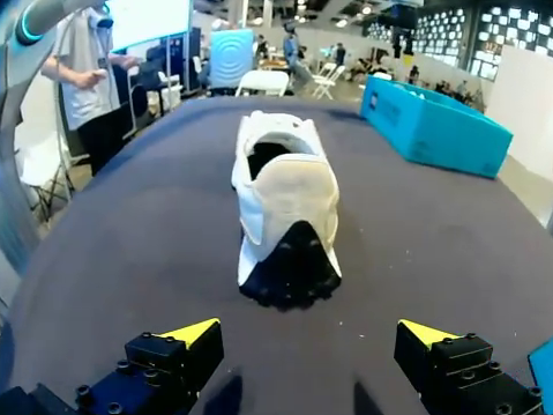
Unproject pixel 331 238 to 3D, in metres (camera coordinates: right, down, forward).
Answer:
(0.043, 0.024, 0.182)

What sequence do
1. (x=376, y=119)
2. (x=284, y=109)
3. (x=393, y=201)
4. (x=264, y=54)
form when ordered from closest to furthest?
(x=393, y=201), (x=376, y=119), (x=284, y=109), (x=264, y=54)

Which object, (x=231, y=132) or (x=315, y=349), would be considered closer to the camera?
(x=315, y=349)

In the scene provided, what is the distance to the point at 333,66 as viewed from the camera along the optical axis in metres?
4.366

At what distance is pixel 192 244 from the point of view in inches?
9.96

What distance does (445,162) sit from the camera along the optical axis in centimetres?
43.2

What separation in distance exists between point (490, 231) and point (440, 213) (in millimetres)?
99

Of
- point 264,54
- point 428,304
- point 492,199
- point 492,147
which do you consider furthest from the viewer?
point 264,54

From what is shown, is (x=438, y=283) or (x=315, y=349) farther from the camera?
(x=438, y=283)

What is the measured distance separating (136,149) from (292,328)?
51.3 cm

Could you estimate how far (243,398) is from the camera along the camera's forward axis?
0.429 ft

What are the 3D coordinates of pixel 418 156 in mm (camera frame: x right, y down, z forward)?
(286, -113, 431)

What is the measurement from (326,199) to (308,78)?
3921 mm

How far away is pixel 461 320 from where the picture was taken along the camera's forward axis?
6.53 inches

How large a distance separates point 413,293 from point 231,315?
6.83 inches

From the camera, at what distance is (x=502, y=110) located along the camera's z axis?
345.0 cm

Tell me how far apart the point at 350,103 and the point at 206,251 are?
2.761 ft

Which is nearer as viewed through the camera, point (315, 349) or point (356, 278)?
point (315, 349)

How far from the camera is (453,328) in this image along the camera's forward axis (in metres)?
0.160

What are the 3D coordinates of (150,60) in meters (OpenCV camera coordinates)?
(-2.301, -2.626, 3.313)

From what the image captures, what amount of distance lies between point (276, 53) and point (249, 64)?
2.001m

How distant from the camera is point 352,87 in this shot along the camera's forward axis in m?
4.915

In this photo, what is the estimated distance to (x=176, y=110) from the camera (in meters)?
0.767
